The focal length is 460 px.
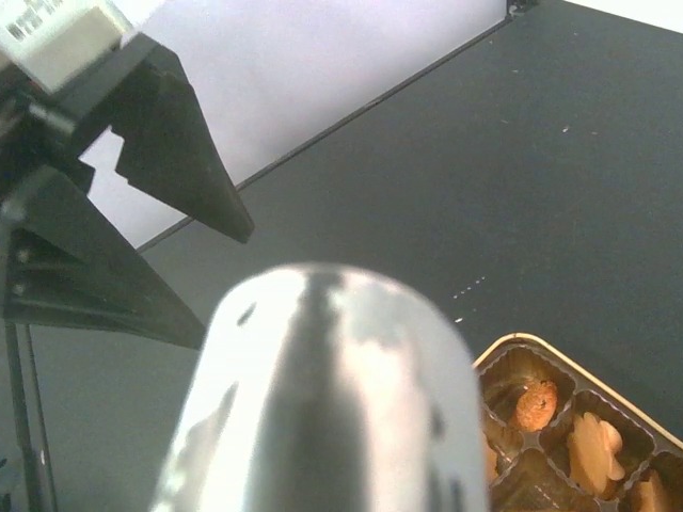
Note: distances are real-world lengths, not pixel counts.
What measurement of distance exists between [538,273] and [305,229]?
8.26 inches

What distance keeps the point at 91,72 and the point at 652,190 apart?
38.9 cm

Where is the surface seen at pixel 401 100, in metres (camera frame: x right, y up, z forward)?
(0.070, 0.178, 0.528)

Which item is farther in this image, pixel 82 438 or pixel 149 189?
pixel 82 438

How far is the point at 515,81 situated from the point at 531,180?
0.16 m

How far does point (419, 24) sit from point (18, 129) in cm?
55.7

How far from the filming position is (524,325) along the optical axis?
319 mm

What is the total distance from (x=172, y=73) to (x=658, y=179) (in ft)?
1.22

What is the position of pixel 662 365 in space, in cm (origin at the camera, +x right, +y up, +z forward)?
(20.1, -6.9, 27.7)

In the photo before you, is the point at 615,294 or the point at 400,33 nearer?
the point at 615,294

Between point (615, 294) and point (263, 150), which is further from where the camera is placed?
point (263, 150)

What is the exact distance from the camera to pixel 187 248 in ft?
1.54

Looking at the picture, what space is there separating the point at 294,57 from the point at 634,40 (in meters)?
0.38

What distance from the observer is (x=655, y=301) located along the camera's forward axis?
0.30m

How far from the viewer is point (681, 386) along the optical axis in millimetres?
266

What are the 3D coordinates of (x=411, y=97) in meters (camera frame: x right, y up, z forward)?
(0.080, 0.181, 0.524)

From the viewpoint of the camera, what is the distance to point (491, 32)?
1.904 ft

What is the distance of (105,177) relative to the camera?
498mm

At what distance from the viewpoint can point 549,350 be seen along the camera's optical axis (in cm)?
24.7

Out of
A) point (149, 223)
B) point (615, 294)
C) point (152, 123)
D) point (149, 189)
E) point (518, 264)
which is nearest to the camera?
point (152, 123)

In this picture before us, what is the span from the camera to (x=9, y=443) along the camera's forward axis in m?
0.38

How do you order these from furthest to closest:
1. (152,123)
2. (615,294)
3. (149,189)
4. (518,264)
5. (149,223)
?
(149,223)
(518,264)
(615,294)
(149,189)
(152,123)

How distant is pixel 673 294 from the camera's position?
301 mm
